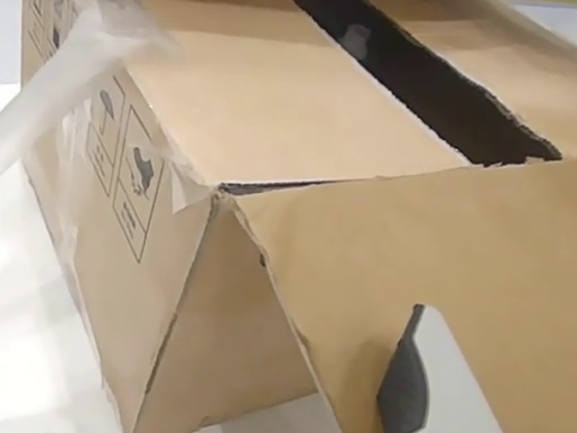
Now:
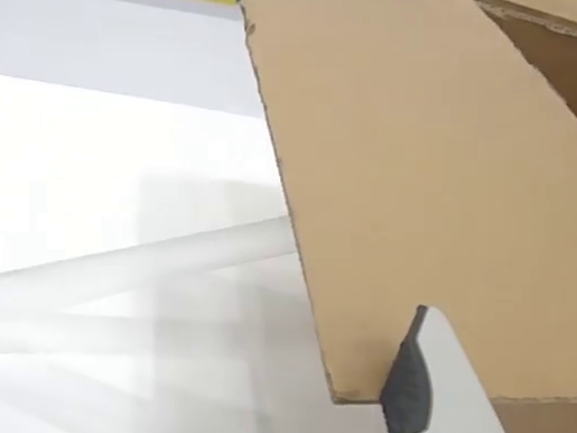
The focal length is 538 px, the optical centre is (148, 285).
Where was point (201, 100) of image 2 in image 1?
out of view
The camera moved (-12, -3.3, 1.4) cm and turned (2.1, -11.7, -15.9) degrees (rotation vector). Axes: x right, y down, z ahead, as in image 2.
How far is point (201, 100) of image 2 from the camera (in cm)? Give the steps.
In image 1: out of view, so can't triangulate
Estimated depth: about 163.3 cm
